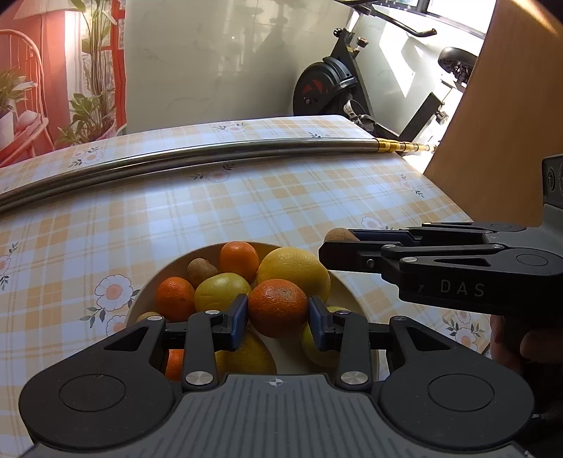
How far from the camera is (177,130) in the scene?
1.418 feet

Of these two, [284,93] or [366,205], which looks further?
[284,93]

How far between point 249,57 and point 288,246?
1.362 m

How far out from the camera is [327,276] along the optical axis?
211mm

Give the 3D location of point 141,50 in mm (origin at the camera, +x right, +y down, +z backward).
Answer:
(-641, -892, -897)

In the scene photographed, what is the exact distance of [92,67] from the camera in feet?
2.061

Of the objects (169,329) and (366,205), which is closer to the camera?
(169,329)

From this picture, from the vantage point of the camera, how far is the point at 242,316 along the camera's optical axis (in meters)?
0.124

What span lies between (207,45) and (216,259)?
132.4cm

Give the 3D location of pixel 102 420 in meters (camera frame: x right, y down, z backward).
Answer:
(-0.038, 0.040, -0.037)

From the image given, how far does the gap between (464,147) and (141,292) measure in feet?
1.897

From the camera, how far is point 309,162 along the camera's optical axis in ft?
1.354

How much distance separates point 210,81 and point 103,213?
4.109 ft

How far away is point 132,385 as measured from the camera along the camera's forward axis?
51 mm

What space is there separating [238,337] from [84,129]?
1.033 metres

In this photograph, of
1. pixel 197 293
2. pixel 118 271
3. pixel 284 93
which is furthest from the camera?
pixel 284 93

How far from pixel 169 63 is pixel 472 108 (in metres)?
1.285

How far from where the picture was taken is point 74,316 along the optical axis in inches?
7.02

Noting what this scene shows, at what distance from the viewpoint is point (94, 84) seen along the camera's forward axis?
0.683 metres

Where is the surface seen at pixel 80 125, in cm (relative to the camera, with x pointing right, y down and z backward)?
(-71.3, -40.9, -69.9)

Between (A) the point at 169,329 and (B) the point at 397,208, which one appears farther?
(B) the point at 397,208

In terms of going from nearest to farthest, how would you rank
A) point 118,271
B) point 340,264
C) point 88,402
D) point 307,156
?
point 88,402 → point 340,264 → point 118,271 → point 307,156

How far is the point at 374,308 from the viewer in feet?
0.805
